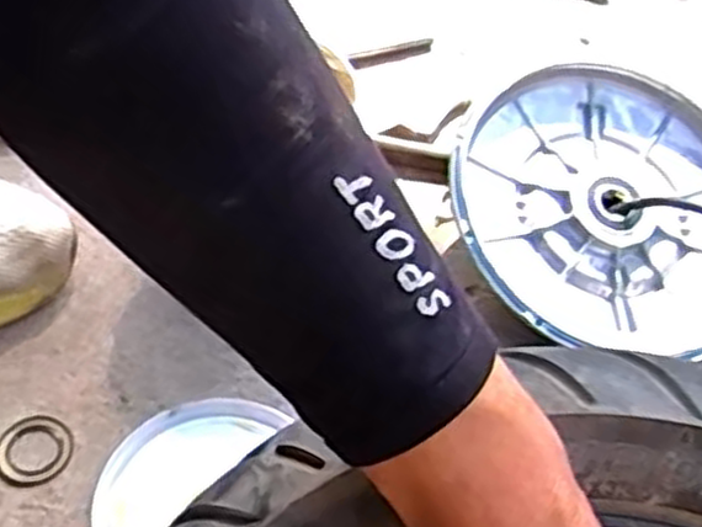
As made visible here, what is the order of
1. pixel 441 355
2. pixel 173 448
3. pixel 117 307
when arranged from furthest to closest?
pixel 117 307, pixel 173 448, pixel 441 355

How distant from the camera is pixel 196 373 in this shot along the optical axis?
53.2 cm

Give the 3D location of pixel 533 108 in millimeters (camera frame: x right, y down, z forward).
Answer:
(127, -107, 626)

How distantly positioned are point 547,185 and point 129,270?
10.99 inches

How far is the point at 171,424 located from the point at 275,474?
210 millimetres

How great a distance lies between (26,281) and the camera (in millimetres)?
527

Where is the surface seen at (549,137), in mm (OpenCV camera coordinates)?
(138, -87, 623)

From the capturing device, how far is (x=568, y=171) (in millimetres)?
606

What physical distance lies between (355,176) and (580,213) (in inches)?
15.29

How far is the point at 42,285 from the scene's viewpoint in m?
0.537

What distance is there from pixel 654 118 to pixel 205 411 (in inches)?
14.74

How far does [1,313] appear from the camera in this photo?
0.535m

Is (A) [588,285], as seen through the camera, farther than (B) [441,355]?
Yes

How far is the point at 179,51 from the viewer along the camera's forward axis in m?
0.216

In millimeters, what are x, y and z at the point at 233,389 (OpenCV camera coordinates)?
(-69, 74, 529)

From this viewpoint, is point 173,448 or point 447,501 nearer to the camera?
point 447,501

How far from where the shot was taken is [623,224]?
0.586 m

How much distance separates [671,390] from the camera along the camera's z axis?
299 mm

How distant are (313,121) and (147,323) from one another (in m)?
0.354

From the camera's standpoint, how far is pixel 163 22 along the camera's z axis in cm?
21.4

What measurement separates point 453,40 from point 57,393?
0.422 metres

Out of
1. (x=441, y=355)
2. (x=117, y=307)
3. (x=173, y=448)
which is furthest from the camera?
(x=117, y=307)
